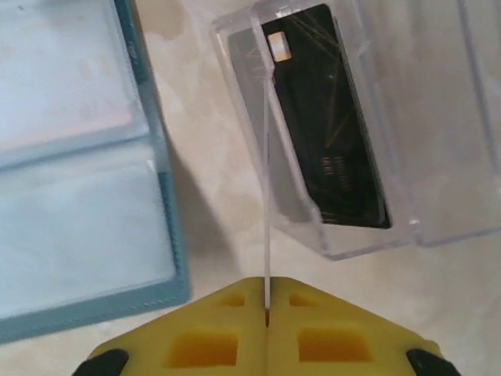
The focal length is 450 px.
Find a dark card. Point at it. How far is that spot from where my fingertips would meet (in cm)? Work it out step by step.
Where the fingertips would meet: at (269, 301), depth ≈ 9.3 cm
Dark card: at (327, 129), depth ≈ 17.4 cm
Forward = object depth − fingertip depth = 17.4 − 9.3 = 8.1 cm
Right of the fingertips ≈ 2.3 cm
Down from the fingertips ≈ -3.7 cm
Distance = √(forward² + right² + down²) = √(8.1² + 2.3² + (-3.7)²) = 9.2 cm
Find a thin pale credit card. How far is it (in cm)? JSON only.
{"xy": [267, 186], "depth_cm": 21.2}
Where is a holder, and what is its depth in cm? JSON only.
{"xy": [42, 151], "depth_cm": 19.6}
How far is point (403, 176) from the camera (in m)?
0.22
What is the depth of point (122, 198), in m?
0.19
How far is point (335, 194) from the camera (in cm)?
18.3
